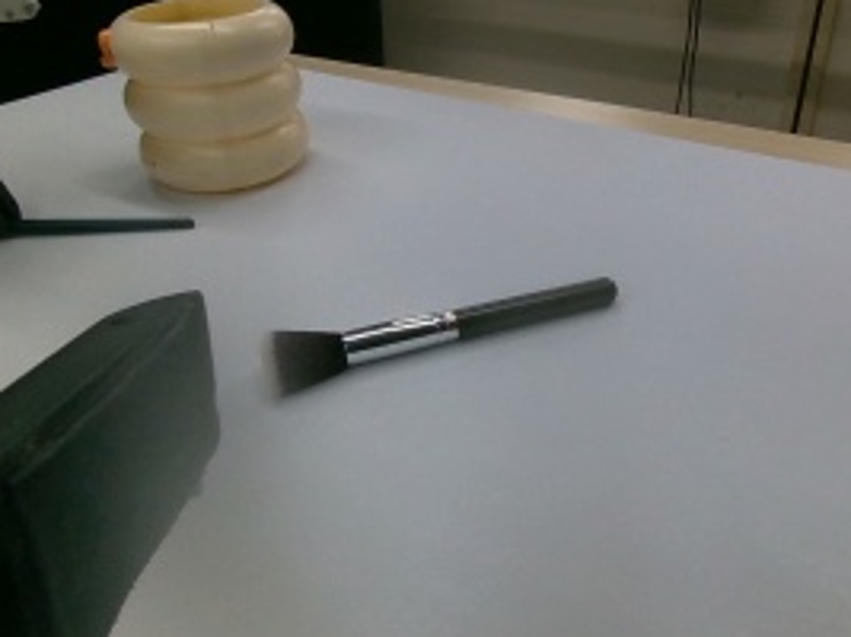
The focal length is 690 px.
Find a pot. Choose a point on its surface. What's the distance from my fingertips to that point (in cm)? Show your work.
Where the fingertips would meet: at (541, 322), depth ≈ 11.2 cm
Pot: at (208, 87), depth ≈ 37.7 cm
Forward = object depth − fingertip depth = 37.7 − 11.2 = 26.5 cm
Right of the fingertips ≈ -16.0 cm
Down from the fingertips ≈ -10.9 cm
Straight-line distance = √(forward² + right² + down²) = √(26.5² + (-16.0)² + (-10.9)²) = 32.8 cm
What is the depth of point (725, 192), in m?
0.393
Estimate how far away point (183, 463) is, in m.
0.081
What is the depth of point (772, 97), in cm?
144.8
